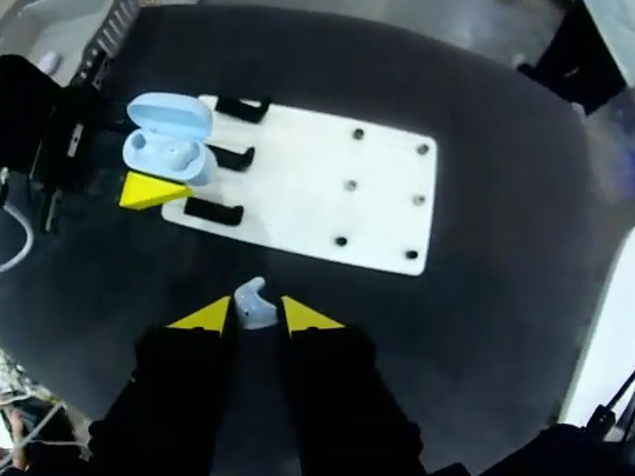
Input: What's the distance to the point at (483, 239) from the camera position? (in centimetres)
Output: approximately 32.0 cm
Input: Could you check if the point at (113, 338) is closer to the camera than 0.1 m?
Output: no
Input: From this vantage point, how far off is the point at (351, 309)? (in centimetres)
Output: approximately 30.5 cm
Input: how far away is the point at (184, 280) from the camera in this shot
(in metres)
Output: approximately 0.293 m
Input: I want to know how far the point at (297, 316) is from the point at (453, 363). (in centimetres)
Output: approximately 30.0 cm
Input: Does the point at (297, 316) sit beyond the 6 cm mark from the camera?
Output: yes
